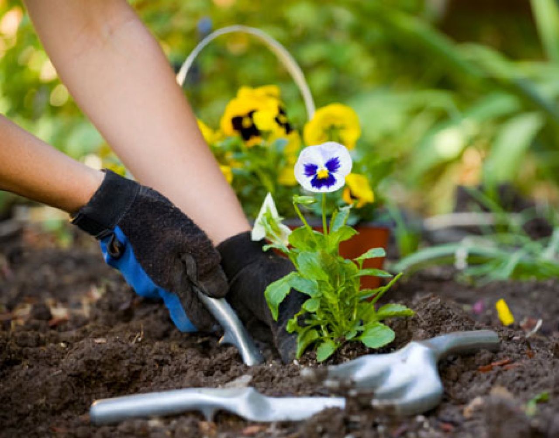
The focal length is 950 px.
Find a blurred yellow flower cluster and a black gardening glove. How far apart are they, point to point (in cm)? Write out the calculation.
Blurred yellow flower cluster: at (275, 130), depth ≈ 126.1 cm
Black gardening glove: at (155, 249), depth ≈ 103.5 cm
Gap in the image plane ≈ 19.9 cm
Depth gap = 126.1 - 103.5 = 22.6 cm
Distance = sqrt(gap in the image plane^2 + depth gap^2) = sqrt(19.9^2 + 22.6^2) = 30.1 cm
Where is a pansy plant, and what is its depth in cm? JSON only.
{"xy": [327, 264], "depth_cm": 96.0}
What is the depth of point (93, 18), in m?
1.126
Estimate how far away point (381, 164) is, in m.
1.276
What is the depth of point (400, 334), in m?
1.008
